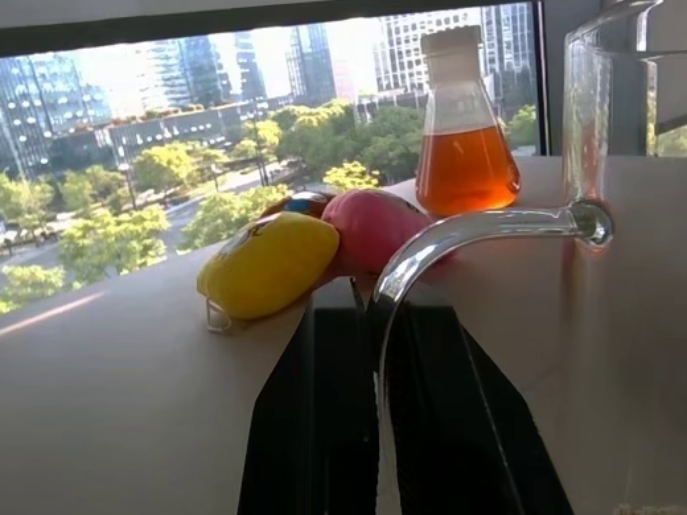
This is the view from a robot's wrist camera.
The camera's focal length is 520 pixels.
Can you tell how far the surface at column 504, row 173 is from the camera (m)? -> about 0.45 m
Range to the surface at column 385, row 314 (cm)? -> about 8 cm
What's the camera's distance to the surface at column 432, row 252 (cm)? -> about 9 cm
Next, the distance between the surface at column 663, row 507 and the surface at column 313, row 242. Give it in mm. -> about 254 mm
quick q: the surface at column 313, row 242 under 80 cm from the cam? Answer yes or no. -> yes
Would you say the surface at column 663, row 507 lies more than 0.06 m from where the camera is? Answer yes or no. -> yes
